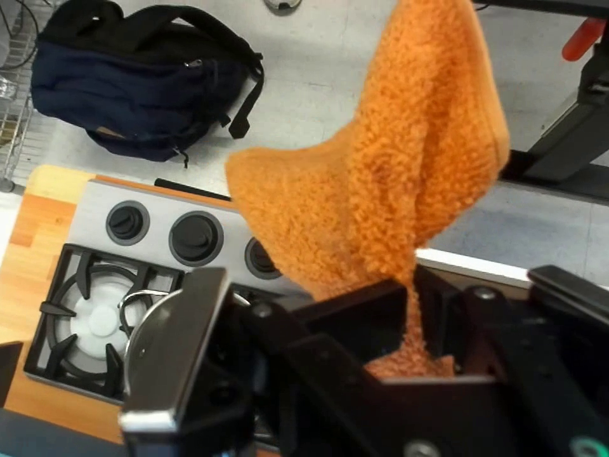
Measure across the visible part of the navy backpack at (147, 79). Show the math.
True span ≈ 47.1 cm
Edges: (34, 60), (257, 98)
Span in pixels = sqrt((257 - 34)^2 + (98 - 60)^2) = 226 px
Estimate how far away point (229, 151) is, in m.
1.14
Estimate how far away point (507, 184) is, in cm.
104.7
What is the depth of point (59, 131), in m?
1.20
